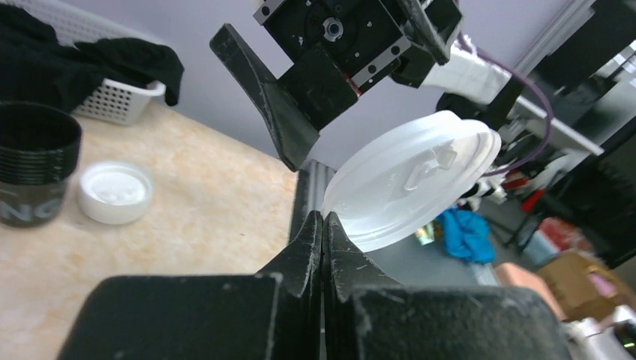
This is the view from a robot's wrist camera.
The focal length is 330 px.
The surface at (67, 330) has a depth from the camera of 34.5 cm.
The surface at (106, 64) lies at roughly 58.0 cm from the camera.
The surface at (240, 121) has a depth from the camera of 83.7 cm.
